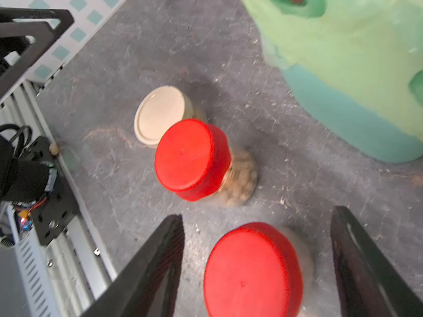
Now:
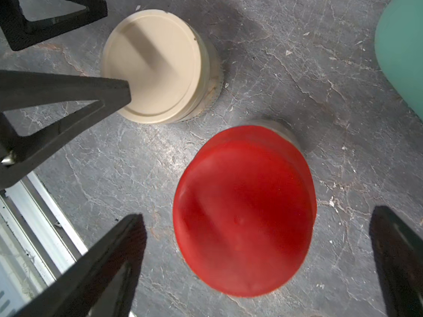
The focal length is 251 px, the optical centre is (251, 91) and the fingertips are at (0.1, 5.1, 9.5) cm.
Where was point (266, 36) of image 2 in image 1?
[233, 99]
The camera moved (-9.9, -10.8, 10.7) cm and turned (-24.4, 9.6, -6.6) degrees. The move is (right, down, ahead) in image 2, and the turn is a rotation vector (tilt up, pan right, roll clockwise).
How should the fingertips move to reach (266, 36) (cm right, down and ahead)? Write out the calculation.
Match in image 1: (233, 99)
Lens distortion: small
Without the rotation = (233, 99) rotated by (24.4, -9.6, 6.6) degrees = (192, -20)
Parallax in x = 192 - 266 = -74 px
Pixels from centre = 192 - 251 = -59 px
Depth = (focal length · move right - pixels from centre · move ahead) / parallax = (251 · (-9.9) - (-59) · 10.7) / (-74) = (-2484.9 - (-631.3)) / (-74) = -1853.6 / (-74) = 25.0 cm
Right of the camera ≈ 1.4 cm
Down from the camera ≈ -5.1 cm
From the fingertips = (right, down, depth) - fingertips = (1.4, -5.1, 25.0) - (0.1, 5.1, 9.5) = (1.3, -10.2, 15.5) cm
Between the fingers? no
